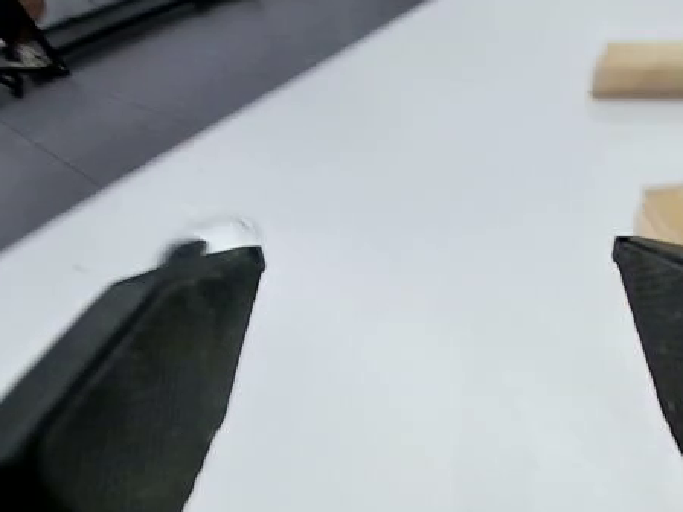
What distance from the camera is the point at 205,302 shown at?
0.081 m

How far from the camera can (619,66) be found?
0.918 ft

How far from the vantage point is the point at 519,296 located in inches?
7.97

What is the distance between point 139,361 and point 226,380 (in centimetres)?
2.5

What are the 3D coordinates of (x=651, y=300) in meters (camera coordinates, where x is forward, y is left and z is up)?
(0.077, -0.056, -0.008)

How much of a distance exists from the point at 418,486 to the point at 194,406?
110mm

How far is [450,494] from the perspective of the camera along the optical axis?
0.504ft

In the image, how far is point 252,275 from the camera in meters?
0.098

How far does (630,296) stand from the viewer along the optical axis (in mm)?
85

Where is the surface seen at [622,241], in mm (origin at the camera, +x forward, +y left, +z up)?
(88, -58, 3)

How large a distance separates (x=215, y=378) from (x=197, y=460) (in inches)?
0.50

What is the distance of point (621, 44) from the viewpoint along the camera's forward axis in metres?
0.299

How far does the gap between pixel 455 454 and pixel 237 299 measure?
0.367ft

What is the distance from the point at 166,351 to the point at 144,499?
19 mm

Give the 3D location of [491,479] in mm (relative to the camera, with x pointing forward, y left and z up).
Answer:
(152, -50, -75)

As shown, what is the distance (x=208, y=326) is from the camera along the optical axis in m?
0.081

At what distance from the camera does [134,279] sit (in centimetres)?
7.5
